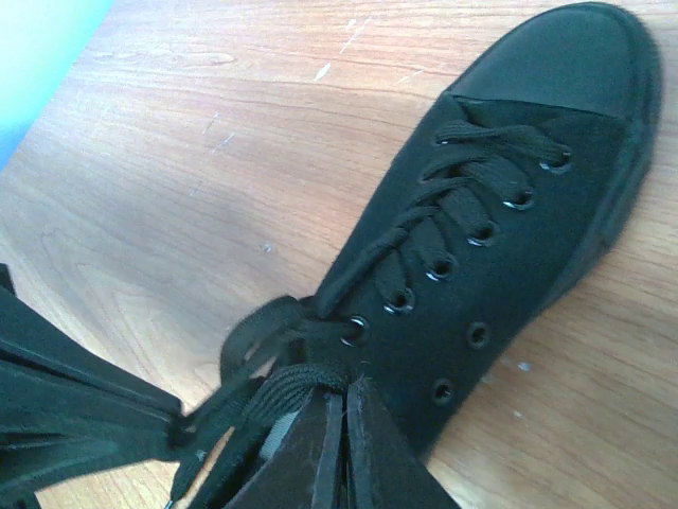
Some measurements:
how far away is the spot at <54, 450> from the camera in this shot 5.1 in
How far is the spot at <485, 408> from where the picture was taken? 6.0 in
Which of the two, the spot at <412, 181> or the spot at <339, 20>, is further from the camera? The spot at <339, 20>
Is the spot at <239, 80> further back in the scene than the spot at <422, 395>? Yes
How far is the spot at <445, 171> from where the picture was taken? 5.7 in
